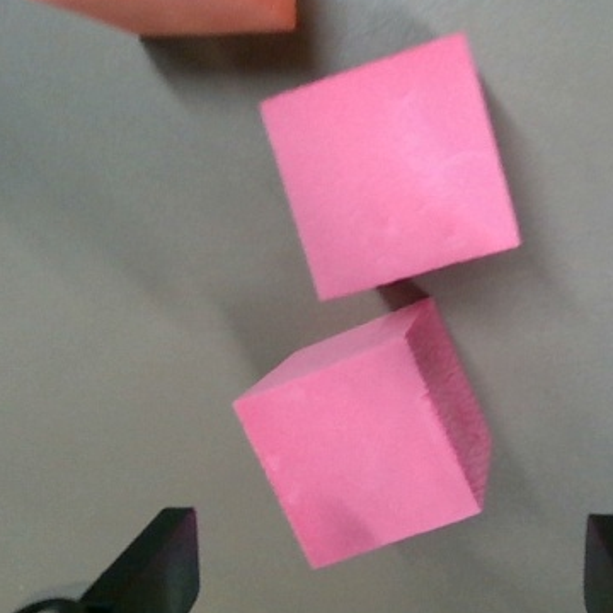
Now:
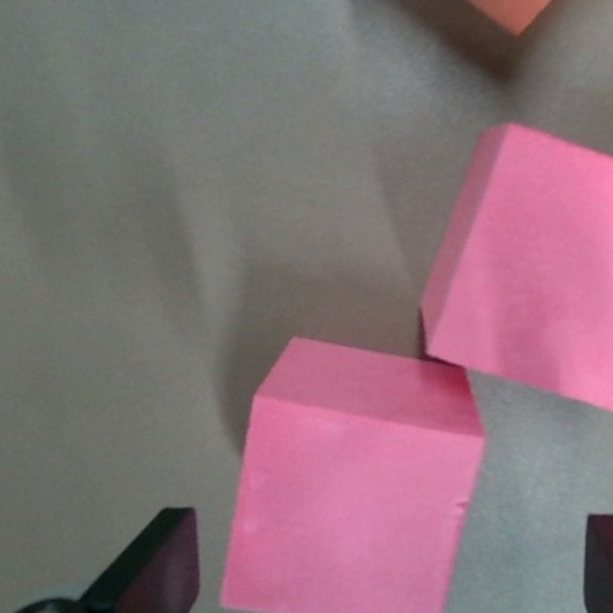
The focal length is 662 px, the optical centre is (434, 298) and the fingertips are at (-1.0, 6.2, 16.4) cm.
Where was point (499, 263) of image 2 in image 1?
[323, 202]
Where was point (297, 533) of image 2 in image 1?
[325, 486]
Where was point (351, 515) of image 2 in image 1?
[352, 451]
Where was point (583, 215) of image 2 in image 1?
[354, 127]
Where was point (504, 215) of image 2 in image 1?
[302, 166]
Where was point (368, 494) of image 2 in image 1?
[353, 428]
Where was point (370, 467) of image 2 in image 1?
[339, 407]
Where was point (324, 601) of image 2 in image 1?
[380, 527]
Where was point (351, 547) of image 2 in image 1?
[369, 475]
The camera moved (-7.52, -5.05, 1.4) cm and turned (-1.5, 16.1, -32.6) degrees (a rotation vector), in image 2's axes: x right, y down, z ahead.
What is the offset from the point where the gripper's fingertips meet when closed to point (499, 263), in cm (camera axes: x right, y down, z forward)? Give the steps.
In image 1: (323, 202)
Lens distortion: small
With the camera's turn undone = (323, 202) rotated by (1.5, -16.1, 32.6) degrees = (210, 74)
Parallax in x = 210 - 499 = -289 px
Pixels from centre = 210 - 434 = -224 px
Depth = (focal length * move right - pixels from centre * move ahead) / parallax = (662 * (-7.52) - (-224) * 1.4) / (-289) = (-4978.24 - (-313.6)) / (-289) = -4664.64 / (-289) = 16.1 cm
Right of the camera = (x - centre x) * depth / focal length = (499 - 434) * 16.1 / 662 = 1.6 cm
Down from the camera = (y - centre y) * depth / focal length = (263 - 298) * 16.1 / 662 = -0.9 cm
From the fingertips = (right, down, depth) - fingertips = (1.6, -0.9, 16.1) - (-1.0, 6.2, 16.4) = (2.6, -7.1, -0.3) cm
Is that point where the fingertips would close? no
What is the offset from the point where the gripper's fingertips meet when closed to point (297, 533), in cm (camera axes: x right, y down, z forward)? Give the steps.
In image 1: (325, 486)
Lens distortion: small
With the camera's turn undone = (325, 486) rotated by (1.5, -16.1, 32.6) degrees = (38, 335)
Parallax in x = 38 - 297 = -259 px
Pixels from centre = 38 - 434 = -396 px
Depth = (focal length * move right - pixels from centre * move ahead) / parallax = (662 * (-7.52) - (-396) * 1.4) / (-259) = (-4978.24 - (-554.4)) / (-259) = -4423.84 / (-259) = 17.1 cm
Right of the camera = (x - centre x) * depth / focal length = (297 - 434) * 17.1 / 662 = -3.5 cm
Down from the camera = (y - centre y) * depth / focal length = (533 - 298) * 17.1 / 662 = 6.1 cm
From the fingertips = (right, down, depth) - fingertips = (-3.5, 6.1, 17.1) - (-1.0, 6.2, 16.4) = (-2.5, -0.1, 0.7) cm
Is that point where the fingertips would close? maybe
